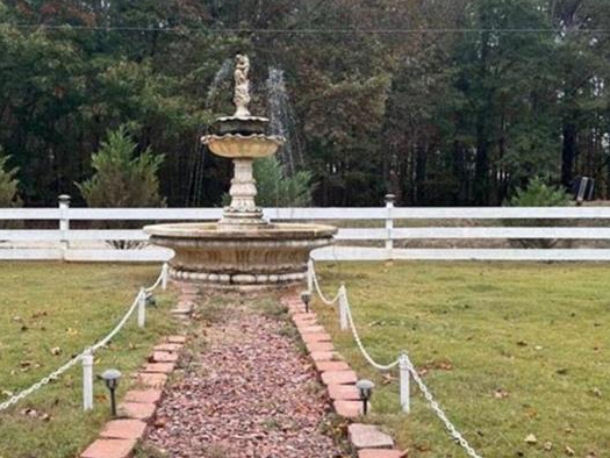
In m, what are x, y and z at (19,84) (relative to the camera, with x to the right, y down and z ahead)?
(-7.31, -3.69, 18.06)

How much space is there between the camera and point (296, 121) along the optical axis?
2034 cm

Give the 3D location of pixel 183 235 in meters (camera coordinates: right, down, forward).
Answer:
(-1.40, 0.07, 8.16)

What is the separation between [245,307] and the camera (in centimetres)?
737

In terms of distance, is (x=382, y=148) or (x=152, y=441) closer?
(x=152, y=441)

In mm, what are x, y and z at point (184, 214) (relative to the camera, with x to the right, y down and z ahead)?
(-1831, -218, 10812)

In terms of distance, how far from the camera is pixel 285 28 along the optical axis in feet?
68.5

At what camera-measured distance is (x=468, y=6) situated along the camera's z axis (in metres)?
25.7

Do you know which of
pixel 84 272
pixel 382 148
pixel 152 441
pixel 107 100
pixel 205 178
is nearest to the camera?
pixel 152 441

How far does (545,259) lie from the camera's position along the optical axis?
1171 cm

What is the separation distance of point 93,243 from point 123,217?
1144mm

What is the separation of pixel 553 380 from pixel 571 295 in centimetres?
354

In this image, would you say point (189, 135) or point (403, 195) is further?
point (403, 195)

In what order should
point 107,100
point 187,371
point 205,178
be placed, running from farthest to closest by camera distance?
point 205,178
point 107,100
point 187,371

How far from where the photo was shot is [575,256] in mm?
11397

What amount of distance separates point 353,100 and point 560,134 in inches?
428

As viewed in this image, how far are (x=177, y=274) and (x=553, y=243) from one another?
834cm

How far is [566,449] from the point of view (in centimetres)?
359

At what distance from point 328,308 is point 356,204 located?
2024 cm

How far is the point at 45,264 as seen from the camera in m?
10.8

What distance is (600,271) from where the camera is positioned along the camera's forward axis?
34.2 feet

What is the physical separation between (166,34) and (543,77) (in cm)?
1309

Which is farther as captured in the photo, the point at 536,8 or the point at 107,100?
the point at 536,8
